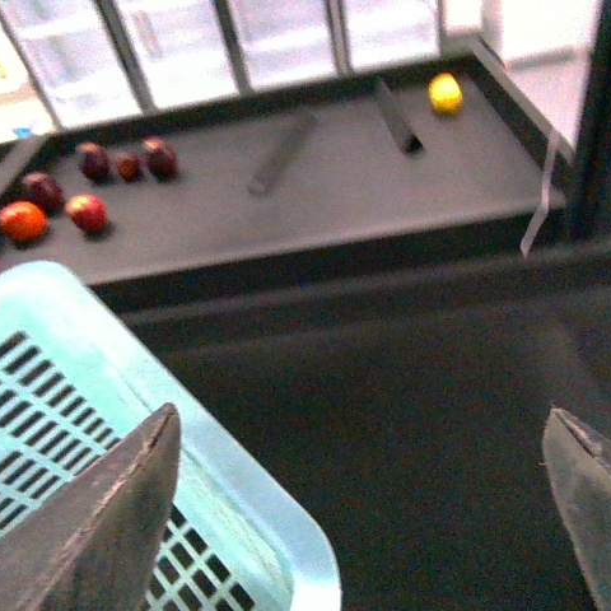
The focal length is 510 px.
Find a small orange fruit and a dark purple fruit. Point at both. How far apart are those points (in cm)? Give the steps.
Small orange fruit: pixel (22, 219), depth ~ 106.2 cm
Dark purple fruit: pixel (41, 192), depth ~ 114.0 cm
Offset in the image plane ~ 7.5 cm
Depth offset = 114.0 - 106.2 = 7.8 cm
Distance = sqrt(offset in the image plane**2 + depth offset**2) = sqrt(7.5**2 + 7.8**2) = 10.8 cm
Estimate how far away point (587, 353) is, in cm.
63.7
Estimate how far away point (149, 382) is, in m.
0.235
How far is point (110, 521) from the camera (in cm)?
7.0
